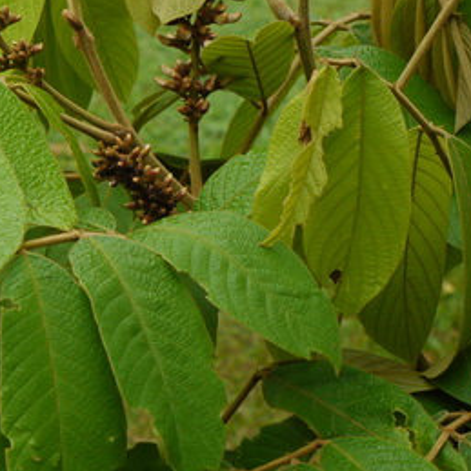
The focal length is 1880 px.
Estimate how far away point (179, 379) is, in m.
0.734
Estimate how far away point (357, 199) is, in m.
0.795
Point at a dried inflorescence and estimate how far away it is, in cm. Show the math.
Pixel: (137, 177)
Edges: (102, 142), (171, 213)
Size in pixels = √((171 − 102)² + (213 − 142)²) = 99 px
Actual size ≈ 4.5 cm
Depth = focal length × actual size ÷ size in pixels = 1880 × 4.5 ÷ 99 = 85.5 cm
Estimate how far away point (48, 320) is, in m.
0.737
